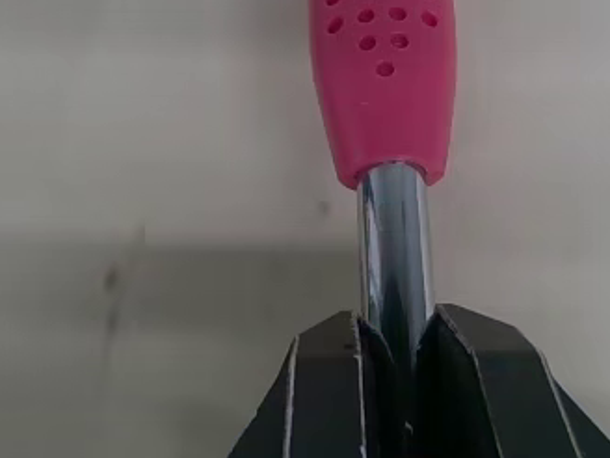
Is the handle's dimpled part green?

No, the dimpled part of the handle is pink.

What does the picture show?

It shows a close view of a pink-handled object with a shiny metal shaft between dark gripper fingers.

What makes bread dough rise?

Usually yeast.

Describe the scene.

A pink handle with small oval dimples is joined to a shiny metal shaft. Dark, angular gripper fingers are at the bottom, around the lower part of the shaft. The background is a blurry, pale grey surface with a darker band and a few smudges.

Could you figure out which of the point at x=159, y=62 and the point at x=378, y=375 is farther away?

Farther: the point at x=159, y=62

